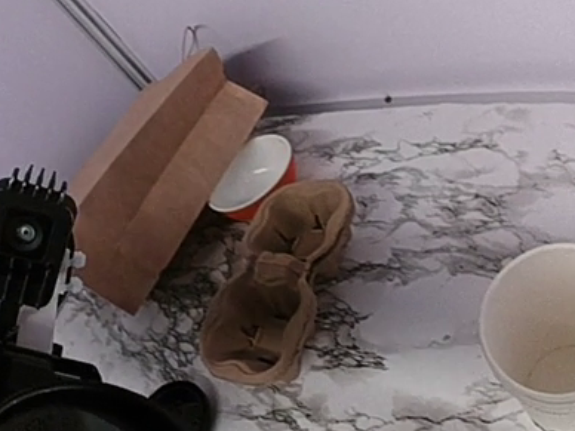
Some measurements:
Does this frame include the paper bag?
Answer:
yes
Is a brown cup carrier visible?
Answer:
yes
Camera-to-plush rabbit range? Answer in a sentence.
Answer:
This image doesn't seem to have a plush rabbit in it.
